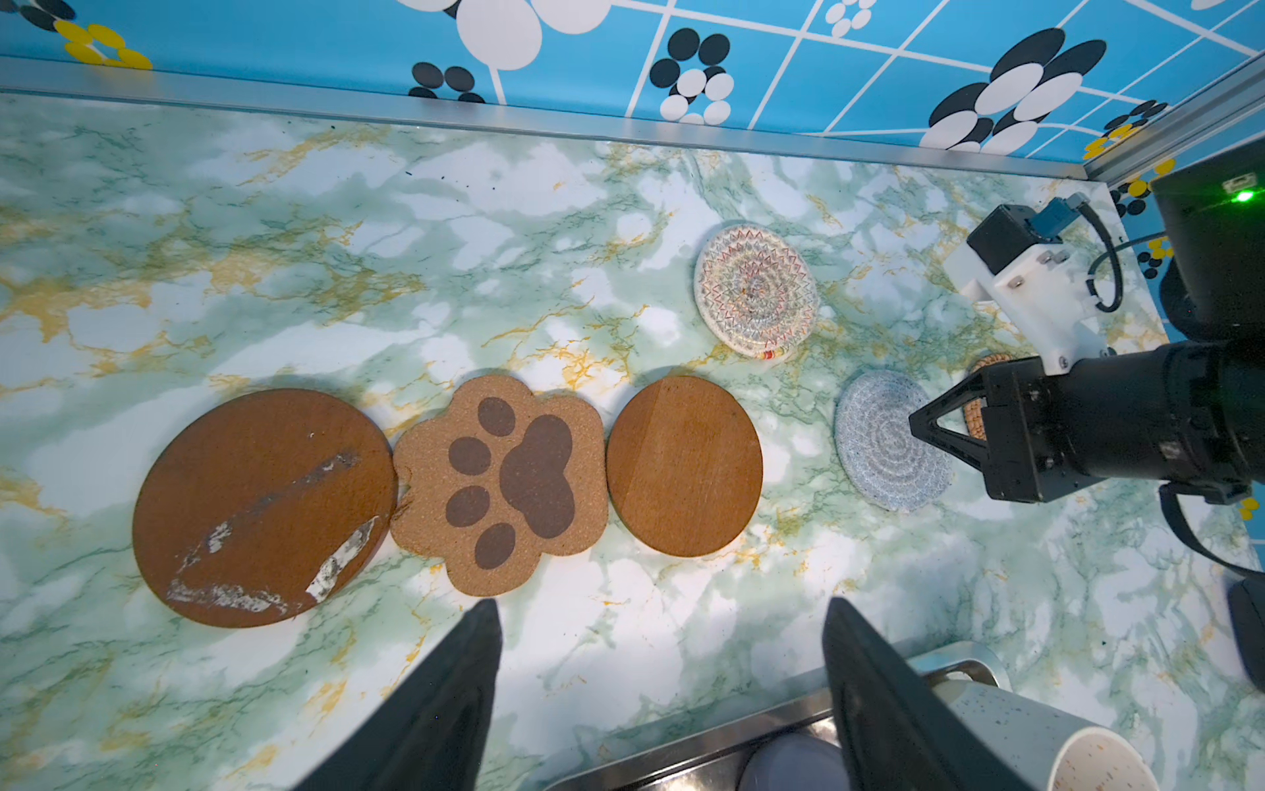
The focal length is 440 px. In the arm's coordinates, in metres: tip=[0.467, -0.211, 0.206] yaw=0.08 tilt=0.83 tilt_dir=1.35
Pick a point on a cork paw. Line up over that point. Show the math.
Cork paw: at (503, 468)
Spot straight below the gripper: (559, 560)
Error right in the picture ≈ -0.037 m
Error up in the picture ≈ 0.050 m
Picture right, in the arm's axes = (cos(yaw), sin(yaw)) = (cos(0.08), sin(0.08)) = (0.997, 0.080)
Picture up, in the arm's axes = (-sin(yaw), cos(yaw)) = (-0.080, 0.997)
Move = error right · picture right + error up · picture up = -0.037 · (0.997, 0.080) + 0.050 · (-0.080, 0.997) = (-0.041, 0.047) m
New position = tip + move = (0.467, -0.211) + (-0.041, 0.047) = (0.426, -0.164) m
Distance to move = √((-0.041)² + 0.047²) = 0.062 m
Already lined up (within 0.02 m)? 0.062 ≥ 0.02, so no
